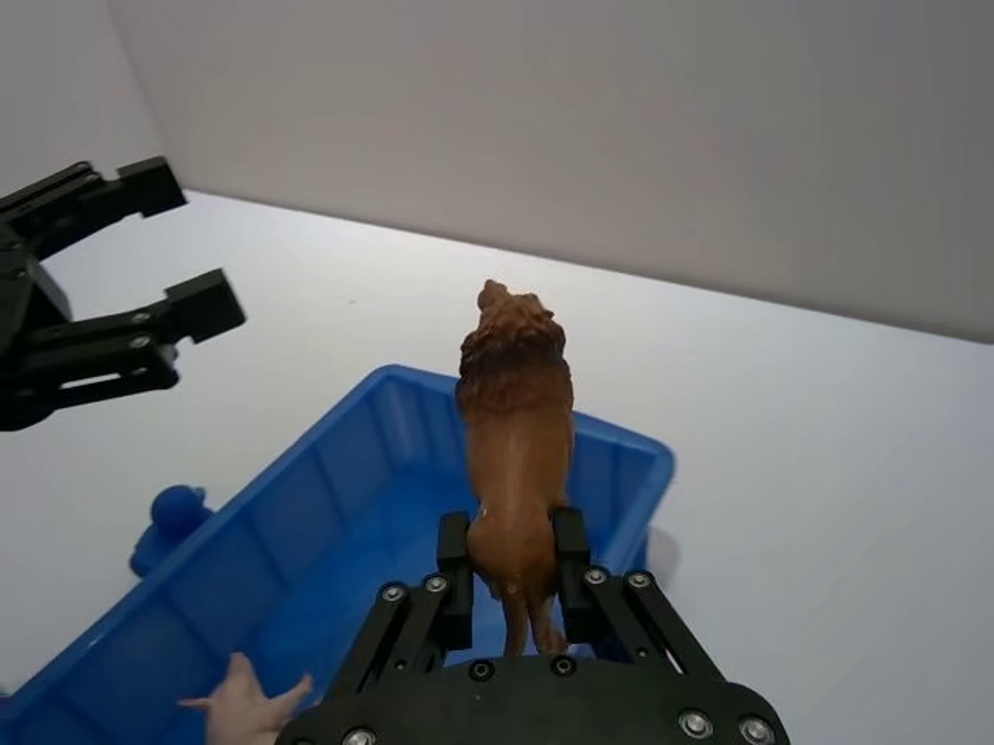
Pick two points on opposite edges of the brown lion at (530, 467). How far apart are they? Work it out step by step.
Actual size ~ 2.7 cm
Edge pixels: (469, 467), (569, 467)
Size in pixels = 569 - 469 = 100 px
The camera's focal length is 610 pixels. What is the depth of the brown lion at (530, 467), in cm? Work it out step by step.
Depth = focal length * actual size / size in pixels = 610 * 2.7 / 100 = 16.5 cm
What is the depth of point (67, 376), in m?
0.175
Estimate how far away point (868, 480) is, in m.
0.346
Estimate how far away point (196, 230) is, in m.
0.724
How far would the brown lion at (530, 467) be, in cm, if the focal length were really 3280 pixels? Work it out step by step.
Depth = focal length * actual size / size in pixels = 3280 * 2.7 / 100 = 88.6 cm
